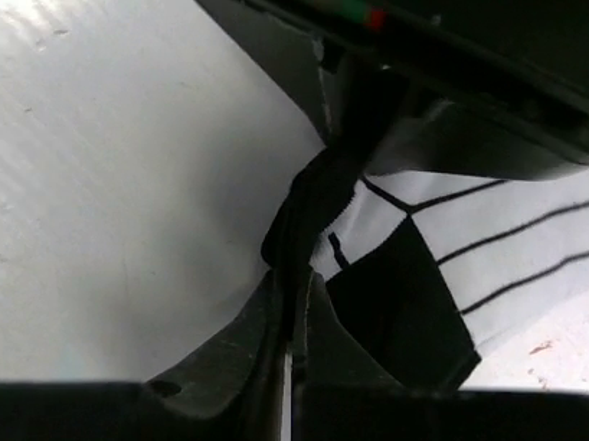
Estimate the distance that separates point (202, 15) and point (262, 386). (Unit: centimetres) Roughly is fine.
approx. 10 cm
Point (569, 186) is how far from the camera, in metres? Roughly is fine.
approx. 0.18 m
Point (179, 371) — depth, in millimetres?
approx. 85 mm
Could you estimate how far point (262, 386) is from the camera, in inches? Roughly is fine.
approx. 3 in
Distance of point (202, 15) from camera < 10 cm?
no
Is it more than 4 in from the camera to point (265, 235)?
yes
